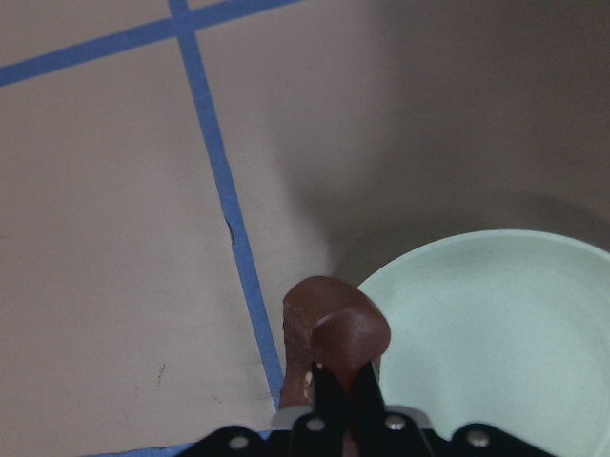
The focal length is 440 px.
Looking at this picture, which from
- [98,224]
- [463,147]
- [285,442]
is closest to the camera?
[285,442]

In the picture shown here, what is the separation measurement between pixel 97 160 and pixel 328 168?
12.8 centimetres

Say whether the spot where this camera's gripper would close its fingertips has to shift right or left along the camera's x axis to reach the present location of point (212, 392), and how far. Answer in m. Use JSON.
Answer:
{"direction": "left", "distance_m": 0.070}

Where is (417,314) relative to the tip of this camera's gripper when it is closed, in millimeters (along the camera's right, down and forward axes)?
(48, -11, 80)

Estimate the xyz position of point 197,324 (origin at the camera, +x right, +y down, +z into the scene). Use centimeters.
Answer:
(-6.5, 5.6, 25.8)

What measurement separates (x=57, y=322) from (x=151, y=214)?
92 mm

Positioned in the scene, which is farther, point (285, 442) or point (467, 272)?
point (467, 272)

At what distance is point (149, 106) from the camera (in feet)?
0.776

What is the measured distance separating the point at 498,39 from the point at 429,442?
0.191 m

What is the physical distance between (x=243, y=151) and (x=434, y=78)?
4.13 inches

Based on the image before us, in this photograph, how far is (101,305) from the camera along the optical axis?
0.855 ft

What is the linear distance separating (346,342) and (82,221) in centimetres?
18.3

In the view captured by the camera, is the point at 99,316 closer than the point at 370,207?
No

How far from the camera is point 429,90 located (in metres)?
0.222

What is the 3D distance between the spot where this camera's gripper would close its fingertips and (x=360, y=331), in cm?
3.0

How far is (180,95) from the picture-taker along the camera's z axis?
0.768ft

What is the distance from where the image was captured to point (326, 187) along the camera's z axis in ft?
0.775

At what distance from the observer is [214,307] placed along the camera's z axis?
0.835ft

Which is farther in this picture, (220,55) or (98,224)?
(98,224)

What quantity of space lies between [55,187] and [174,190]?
70 mm

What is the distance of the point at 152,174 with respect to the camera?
24.3 cm

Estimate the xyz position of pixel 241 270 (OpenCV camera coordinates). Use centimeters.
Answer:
(-3.8, 2.4, 24.9)

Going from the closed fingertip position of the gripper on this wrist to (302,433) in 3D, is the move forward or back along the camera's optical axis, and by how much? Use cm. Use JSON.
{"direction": "back", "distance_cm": 5.1}

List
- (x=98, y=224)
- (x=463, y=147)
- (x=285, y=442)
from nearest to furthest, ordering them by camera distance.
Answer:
(x=285, y=442) < (x=463, y=147) < (x=98, y=224)

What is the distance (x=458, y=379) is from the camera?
24.6 cm

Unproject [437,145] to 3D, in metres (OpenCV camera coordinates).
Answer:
(0.066, -0.043, 0.227)

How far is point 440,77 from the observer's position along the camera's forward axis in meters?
0.221
